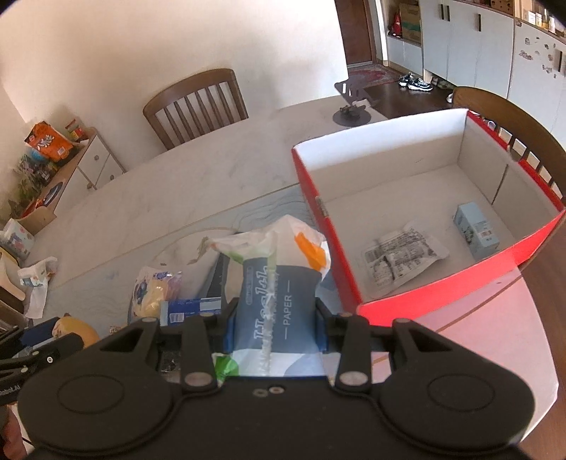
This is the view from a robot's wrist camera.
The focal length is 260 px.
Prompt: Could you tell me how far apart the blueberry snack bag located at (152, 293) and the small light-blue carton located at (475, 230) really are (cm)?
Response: About 41.6 cm, straight-line.

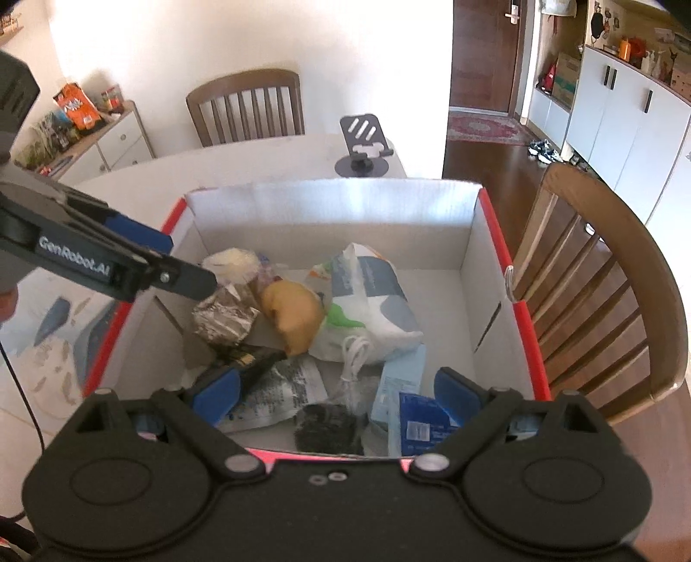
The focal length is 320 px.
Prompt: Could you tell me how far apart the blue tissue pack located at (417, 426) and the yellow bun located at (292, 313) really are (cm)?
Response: About 13.0 cm, straight-line.

